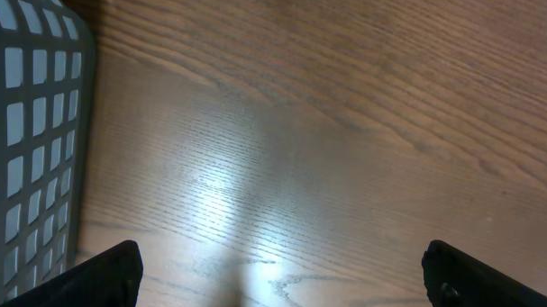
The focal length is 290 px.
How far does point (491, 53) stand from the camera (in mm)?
291

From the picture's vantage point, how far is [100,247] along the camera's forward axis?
35.3 centimetres

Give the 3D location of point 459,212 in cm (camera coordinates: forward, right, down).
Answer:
(34.2, 22.2, 7.0)

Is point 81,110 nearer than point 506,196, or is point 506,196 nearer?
point 81,110

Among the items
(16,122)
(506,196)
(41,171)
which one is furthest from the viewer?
(506,196)

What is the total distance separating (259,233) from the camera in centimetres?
34.9

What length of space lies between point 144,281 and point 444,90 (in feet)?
1.364

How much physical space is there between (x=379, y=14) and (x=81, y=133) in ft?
1.031

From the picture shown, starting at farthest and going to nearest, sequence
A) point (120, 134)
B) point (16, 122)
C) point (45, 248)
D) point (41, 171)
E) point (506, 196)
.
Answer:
point (506, 196) > point (120, 134) > point (45, 248) > point (41, 171) > point (16, 122)

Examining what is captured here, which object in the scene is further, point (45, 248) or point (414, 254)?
point (414, 254)

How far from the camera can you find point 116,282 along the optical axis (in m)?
0.086

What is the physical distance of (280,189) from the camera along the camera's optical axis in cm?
33.3

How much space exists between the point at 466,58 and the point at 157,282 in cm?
43.7

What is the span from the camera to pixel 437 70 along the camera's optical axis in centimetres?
29.6

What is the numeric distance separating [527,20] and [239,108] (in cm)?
30.0

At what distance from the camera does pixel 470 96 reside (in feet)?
0.995

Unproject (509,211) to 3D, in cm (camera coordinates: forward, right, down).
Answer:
(34.2, 28.5, 7.0)

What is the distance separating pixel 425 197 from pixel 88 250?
407 mm

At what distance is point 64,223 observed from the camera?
11.58 inches

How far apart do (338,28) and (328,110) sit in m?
0.080

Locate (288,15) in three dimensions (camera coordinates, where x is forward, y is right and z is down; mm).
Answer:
(280, 15, -133)

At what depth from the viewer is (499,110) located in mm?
308

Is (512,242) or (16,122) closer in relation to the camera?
(16,122)
